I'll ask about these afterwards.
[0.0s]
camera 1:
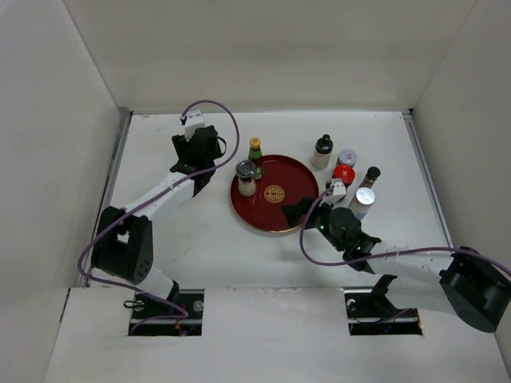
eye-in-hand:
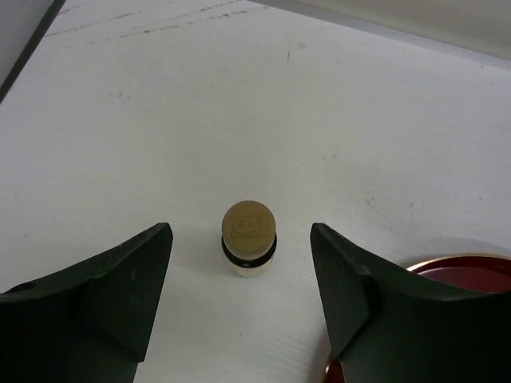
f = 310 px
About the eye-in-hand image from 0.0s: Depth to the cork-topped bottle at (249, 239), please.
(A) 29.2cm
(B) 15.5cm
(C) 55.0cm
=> (B)
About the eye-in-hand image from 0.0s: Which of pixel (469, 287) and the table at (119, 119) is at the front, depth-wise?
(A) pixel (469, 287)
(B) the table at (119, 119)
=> (A)
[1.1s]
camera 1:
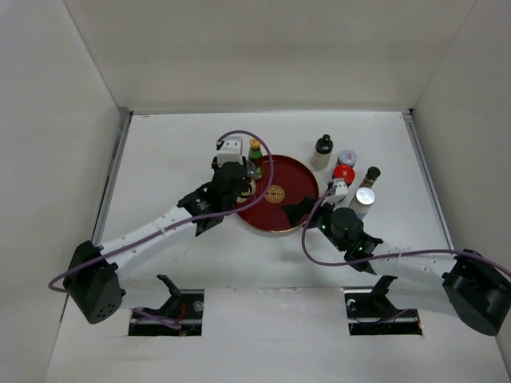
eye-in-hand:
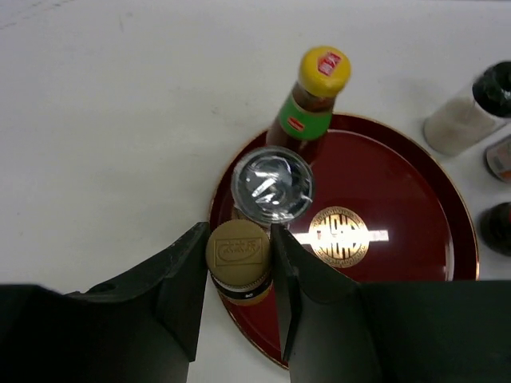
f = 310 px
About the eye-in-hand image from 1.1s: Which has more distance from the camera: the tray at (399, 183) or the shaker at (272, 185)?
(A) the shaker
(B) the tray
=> (B)
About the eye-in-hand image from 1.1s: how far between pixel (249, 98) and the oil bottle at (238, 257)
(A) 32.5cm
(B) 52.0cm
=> (A)
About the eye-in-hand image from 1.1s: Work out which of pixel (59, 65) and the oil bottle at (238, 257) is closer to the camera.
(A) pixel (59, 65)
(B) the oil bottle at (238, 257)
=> (B)
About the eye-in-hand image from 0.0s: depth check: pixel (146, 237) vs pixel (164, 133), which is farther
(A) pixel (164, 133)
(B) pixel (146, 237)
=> (A)
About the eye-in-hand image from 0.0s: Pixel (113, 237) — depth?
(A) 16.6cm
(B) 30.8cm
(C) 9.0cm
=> (B)
